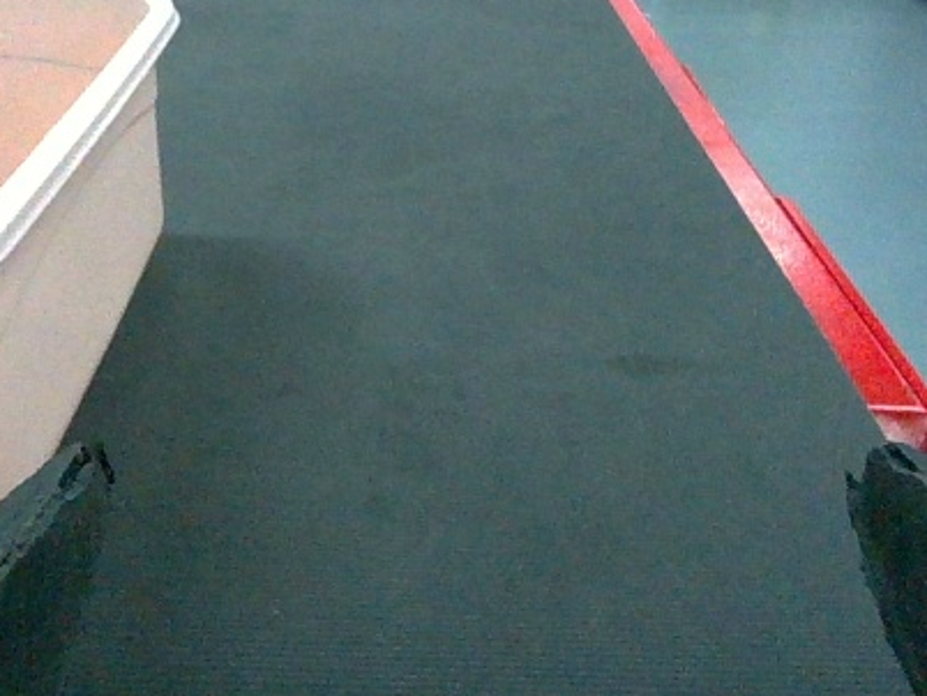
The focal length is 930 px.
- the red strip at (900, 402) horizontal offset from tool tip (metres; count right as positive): +0.233
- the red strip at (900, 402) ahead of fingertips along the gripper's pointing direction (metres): 0.277
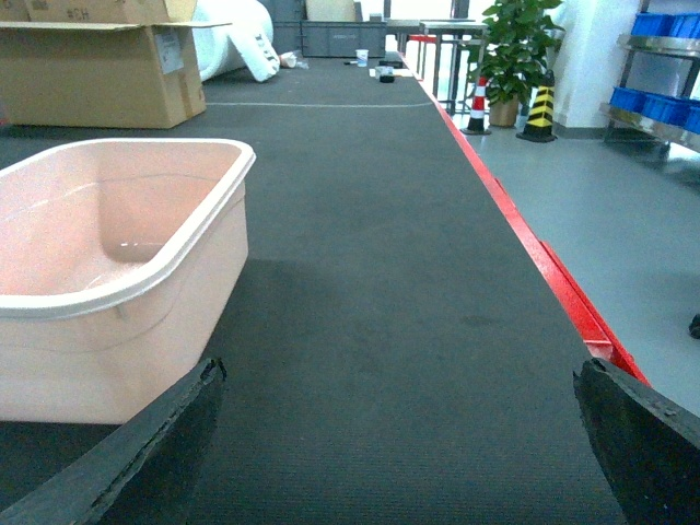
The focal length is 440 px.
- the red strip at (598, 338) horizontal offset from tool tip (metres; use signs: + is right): +0.232
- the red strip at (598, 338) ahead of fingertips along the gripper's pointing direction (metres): 0.277
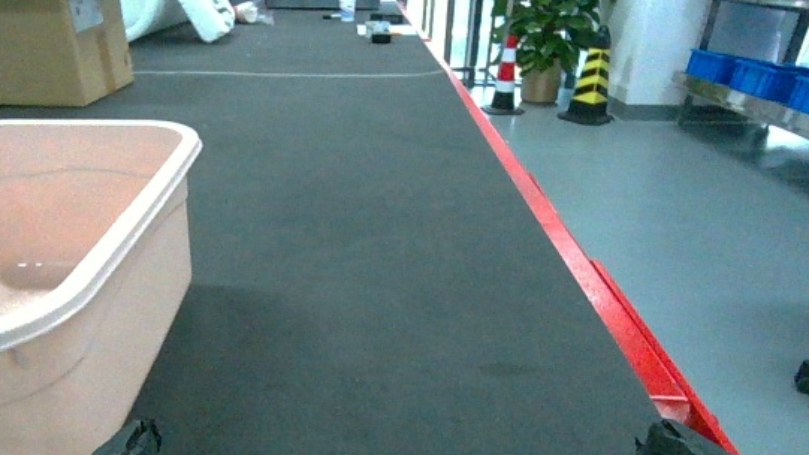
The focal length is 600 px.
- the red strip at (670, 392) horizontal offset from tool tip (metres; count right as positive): +0.233
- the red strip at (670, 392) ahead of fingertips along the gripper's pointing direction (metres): 0.277
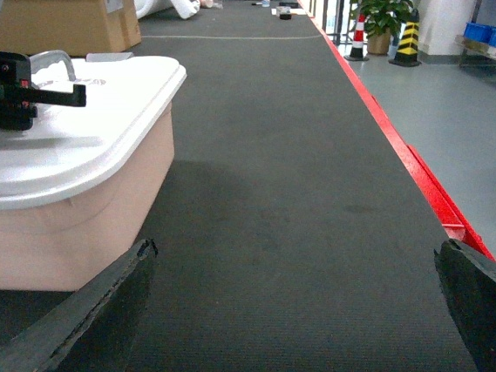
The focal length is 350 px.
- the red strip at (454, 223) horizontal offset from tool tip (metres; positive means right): +0.232
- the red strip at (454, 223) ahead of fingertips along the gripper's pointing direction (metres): 0.276
